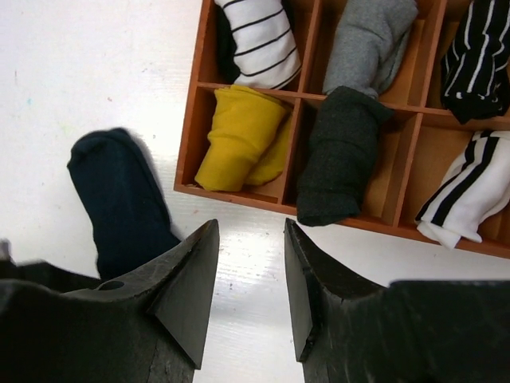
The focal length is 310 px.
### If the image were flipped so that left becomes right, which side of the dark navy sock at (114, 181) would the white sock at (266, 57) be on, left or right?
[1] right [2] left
2

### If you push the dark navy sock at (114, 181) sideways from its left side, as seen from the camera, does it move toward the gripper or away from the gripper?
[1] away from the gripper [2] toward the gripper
2

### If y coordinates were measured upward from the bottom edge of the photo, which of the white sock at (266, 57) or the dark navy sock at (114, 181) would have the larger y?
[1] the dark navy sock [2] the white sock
2

